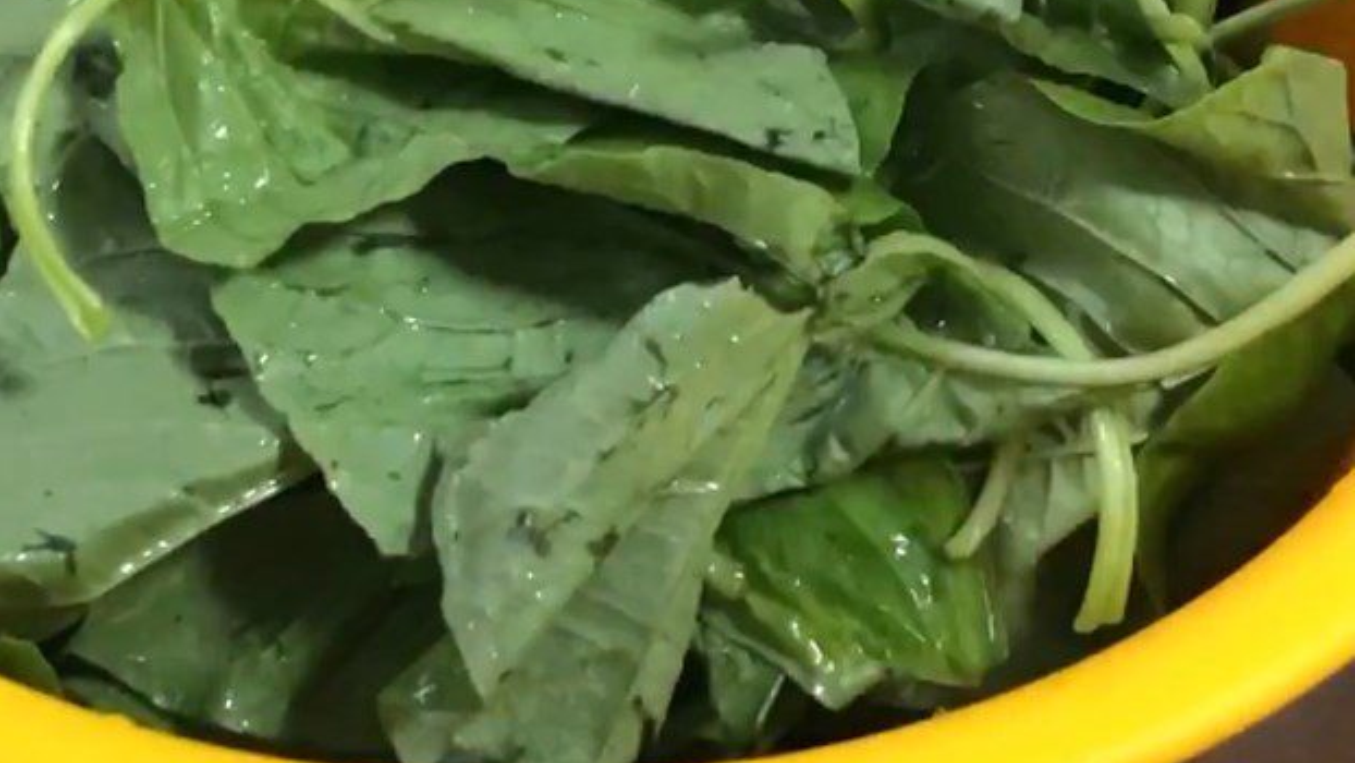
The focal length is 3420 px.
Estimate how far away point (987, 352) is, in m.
0.486
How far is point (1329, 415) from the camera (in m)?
0.496
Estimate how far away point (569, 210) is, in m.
0.502
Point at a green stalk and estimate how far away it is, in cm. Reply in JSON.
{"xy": [1101, 426], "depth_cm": 48.6}
